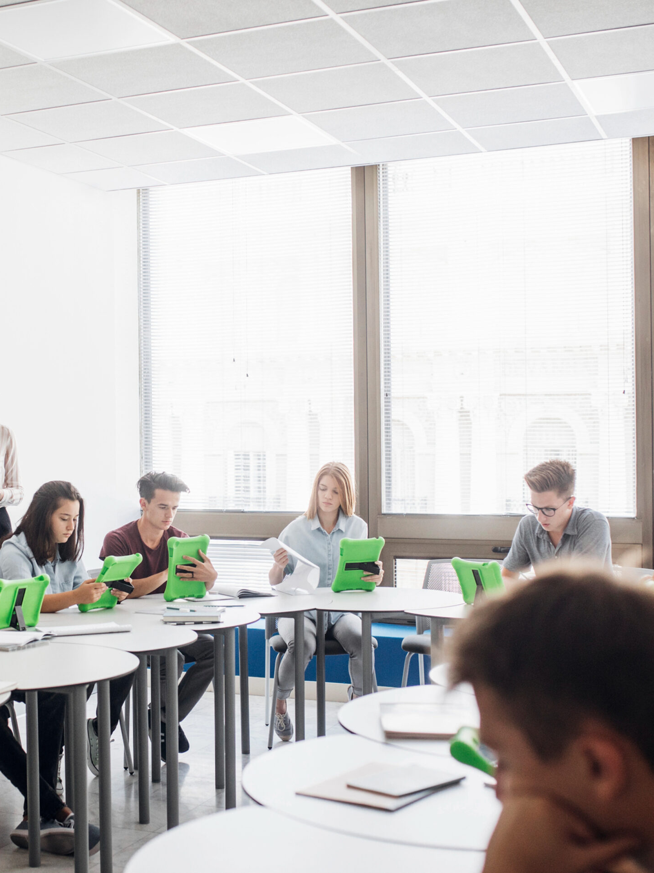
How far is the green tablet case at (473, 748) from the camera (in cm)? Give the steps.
Edge pixels: (449, 742), (496, 763)
Real span ≈ 9.0 cm
Span in the image = √((496 − 449)² + (763 − 742)²) = 51 px
Focal length ≈ 970 px
Distance from the camera = focal length × real span / span in the image = 970 × 9.0 / 51 = 171.2 cm
